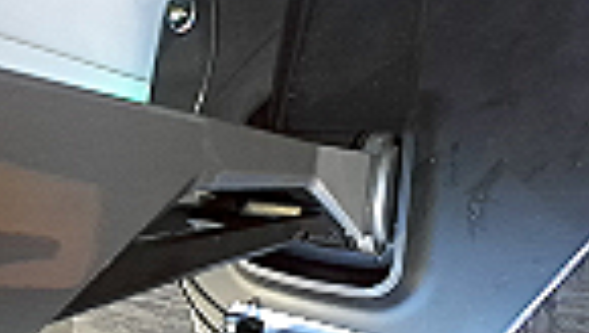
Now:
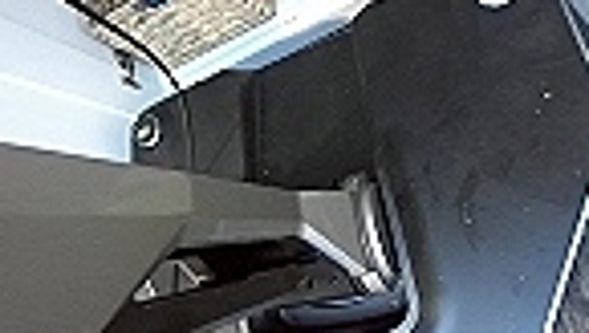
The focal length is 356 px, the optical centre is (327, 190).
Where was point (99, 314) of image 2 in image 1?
[99, 259]
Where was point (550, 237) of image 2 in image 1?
[549, 252]
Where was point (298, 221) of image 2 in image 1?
[311, 176]
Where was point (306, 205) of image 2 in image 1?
[323, 161]
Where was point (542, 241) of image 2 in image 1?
[540, 253]
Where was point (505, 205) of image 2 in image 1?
[519, 207]
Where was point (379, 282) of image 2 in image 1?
[371, 246]
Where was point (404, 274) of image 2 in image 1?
[396, 242]
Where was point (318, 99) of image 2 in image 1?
[368, 32]
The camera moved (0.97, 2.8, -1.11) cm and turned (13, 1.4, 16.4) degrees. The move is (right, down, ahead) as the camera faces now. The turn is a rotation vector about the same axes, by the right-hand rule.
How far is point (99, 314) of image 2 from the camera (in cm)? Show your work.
In image 1: (99, 259)
Lens distortion: small
Corrected for the turn = (99, 259) rotated by (-13, -1.4, -16.4) degrees = (108, 422)
Disparity in y = 422 - 314 = 108 px
Pixels from centre = 422 - 190 = 232 px
Depth = (focal length * move down - pixels from centre * move ahead) / disparity = (356 * 2.8 - 232 * (-1.11)) / 108 = (996.8 - (-257.52)) / 108 = 1254.32 / 108 = 11.6 cm
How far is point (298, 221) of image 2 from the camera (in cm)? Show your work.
In image 1: (311, 176)
Lens distortion: small
Corrected for the turn = (311, 176) rotated by (-13, -1.4, -16.4) degrees = (310, 263)
Disparity in y = 263 - 221 = 42 px
Pixels from centre = 263 - 190 = 73 px
Depth = (focal length * move down - pixels from centre * move ahead) / disparity = (356 * 2.8 - 73 * (-1.11)) / 42 = (996.8 - (-81.03)) / 42 = 1077.83 / 42 = 25.7 cm
